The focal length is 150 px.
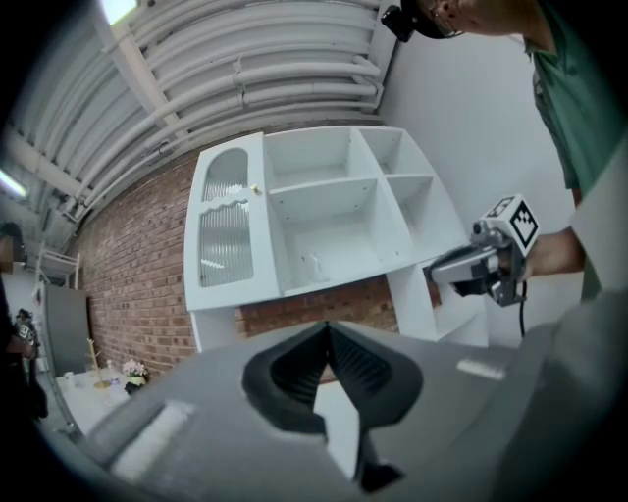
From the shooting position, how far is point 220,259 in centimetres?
39.1

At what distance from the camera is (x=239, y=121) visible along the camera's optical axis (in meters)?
0.878

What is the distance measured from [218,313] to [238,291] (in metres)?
0.235

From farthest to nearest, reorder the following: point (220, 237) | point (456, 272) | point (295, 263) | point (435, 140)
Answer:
point (435, 140)
point (295, 263)
point (220, 237)
point (456, 272)

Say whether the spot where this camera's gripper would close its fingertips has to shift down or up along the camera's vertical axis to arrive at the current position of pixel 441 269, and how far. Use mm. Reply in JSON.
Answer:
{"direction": "up", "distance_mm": 21}

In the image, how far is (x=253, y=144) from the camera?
0.496m

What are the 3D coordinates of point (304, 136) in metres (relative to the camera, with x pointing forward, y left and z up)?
(0.584, 0.069, 0.503)

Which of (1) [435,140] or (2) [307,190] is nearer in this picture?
(2) [307,190]

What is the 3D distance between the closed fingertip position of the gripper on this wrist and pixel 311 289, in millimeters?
282

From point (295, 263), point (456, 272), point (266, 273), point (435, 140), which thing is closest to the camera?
point (456, 272)

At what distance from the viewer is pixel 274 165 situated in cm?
69.8

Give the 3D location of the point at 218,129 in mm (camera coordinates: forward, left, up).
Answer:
(875, 824, 953)

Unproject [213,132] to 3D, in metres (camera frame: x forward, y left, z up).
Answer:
(0.880, 0.874, 0.940)

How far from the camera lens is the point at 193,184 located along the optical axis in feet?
1.467

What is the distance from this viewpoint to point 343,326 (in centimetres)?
9.9

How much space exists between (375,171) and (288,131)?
40.9 centimetres

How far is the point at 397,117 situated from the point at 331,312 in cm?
157.7

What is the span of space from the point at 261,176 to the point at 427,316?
709mm

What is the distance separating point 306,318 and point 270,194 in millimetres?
553

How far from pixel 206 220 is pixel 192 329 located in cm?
63.7

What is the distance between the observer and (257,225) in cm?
40.6

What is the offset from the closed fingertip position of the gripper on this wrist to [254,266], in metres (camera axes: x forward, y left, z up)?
(0.266, 0.183, 0.002)

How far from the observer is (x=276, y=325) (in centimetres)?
63.7

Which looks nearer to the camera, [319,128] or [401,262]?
[401,262]

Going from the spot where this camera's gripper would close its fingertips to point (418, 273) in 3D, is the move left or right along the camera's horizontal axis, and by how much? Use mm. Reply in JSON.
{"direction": "right", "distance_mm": 303}

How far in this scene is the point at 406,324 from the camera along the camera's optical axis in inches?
20.16

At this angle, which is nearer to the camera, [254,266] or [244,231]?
[254,266]
